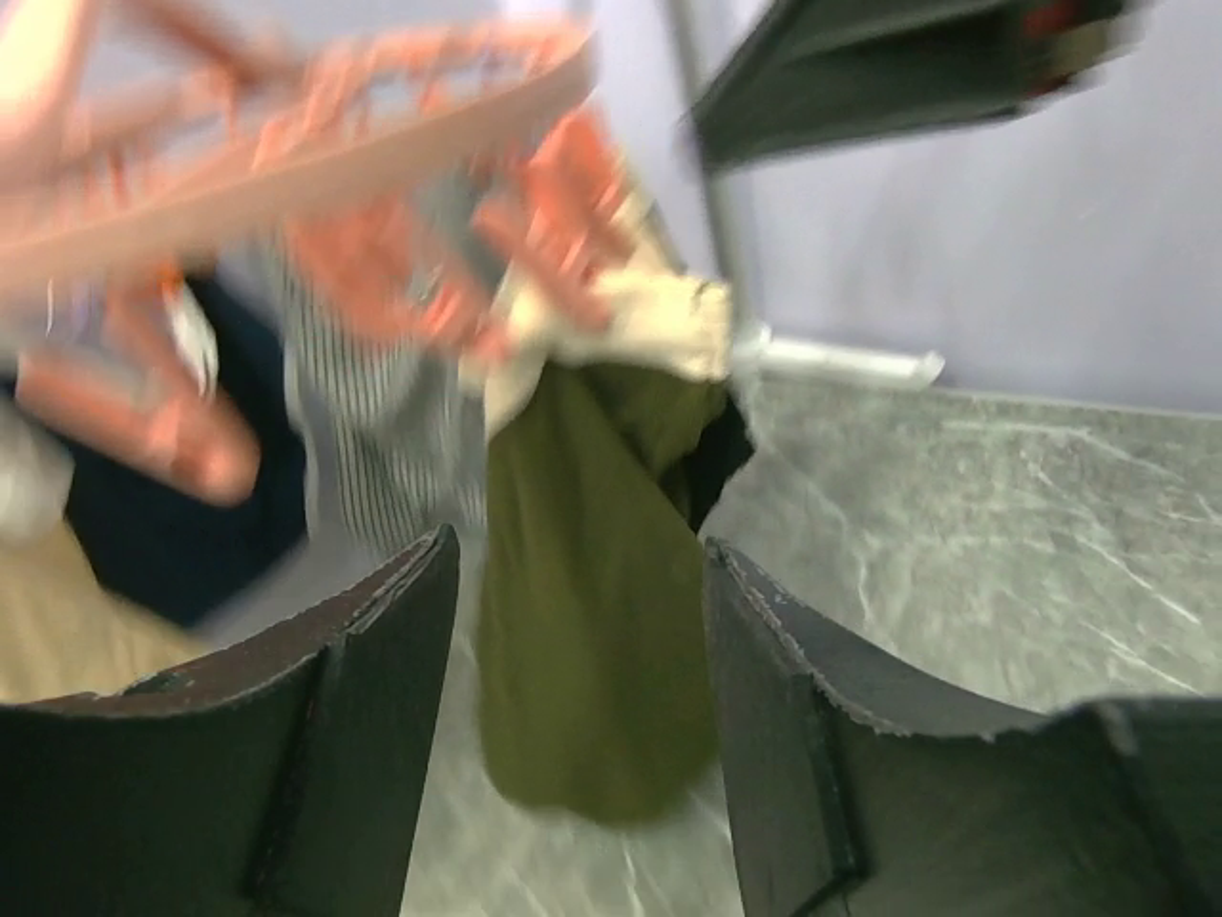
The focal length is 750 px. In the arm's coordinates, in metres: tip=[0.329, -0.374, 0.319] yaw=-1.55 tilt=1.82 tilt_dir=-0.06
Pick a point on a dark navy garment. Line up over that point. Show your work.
Dark navy garment: at (163, 549)
Spot straight below the gripper: below the picture
Error right in the picture ≈ -0.319 m
Error up in the picture ≈ 0.229 m
Picture right, in the arm's axes = (cos(yaw), sin(yaw)) = (cos(-1.55), sin(-1.55)) = (0.021, -1.000)
Picture up, in the arm's axes = (-sin(yaw), cos(yaw)) = (1.000, 0.021)
Move = error right · picture right + error up · picture up = -0.319 · (0.021, -1.000) + 0.229 · (1.000, 0.021) = (0.222, 0.324) m
Goal = tip + move = (0.329, -0.374) + (0.222, 0.324) = (0.551, -0.050) m
Distance to move = √(0.222² + 0.324²) = 0.393 m
Already lined up (within 0.02 m)? 0.393 ≥ 0.02, so no
